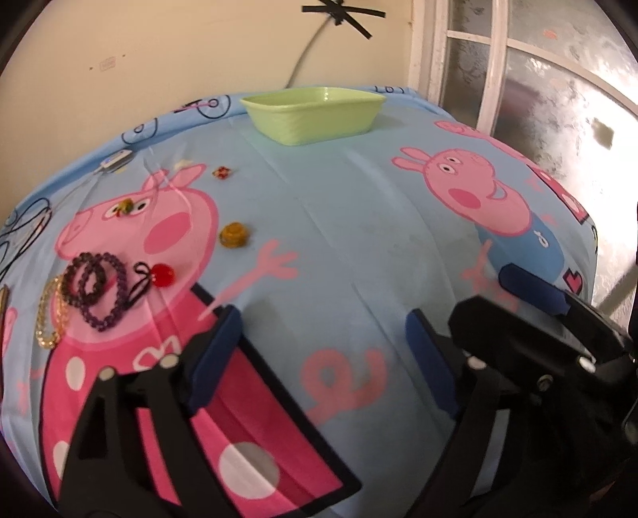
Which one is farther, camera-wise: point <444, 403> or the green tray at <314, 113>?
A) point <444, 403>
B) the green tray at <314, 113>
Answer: B) the green tray at <314, 113>
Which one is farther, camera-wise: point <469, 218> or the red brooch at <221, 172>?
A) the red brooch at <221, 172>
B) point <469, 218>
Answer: A) the red brooch at <221, 172>
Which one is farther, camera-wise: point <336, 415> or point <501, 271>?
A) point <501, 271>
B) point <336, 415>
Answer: A) point <501, 271>
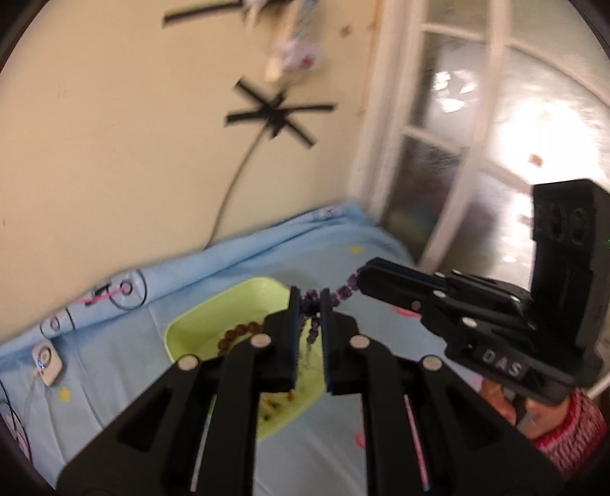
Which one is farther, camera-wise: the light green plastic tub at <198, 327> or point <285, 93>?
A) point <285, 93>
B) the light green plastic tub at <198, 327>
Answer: A) point <285, 93>
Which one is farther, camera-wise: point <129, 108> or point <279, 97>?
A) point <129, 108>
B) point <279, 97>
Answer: B) point <279, 97>
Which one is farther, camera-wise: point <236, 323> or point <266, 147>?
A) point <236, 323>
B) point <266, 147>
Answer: B) point <266, 147>
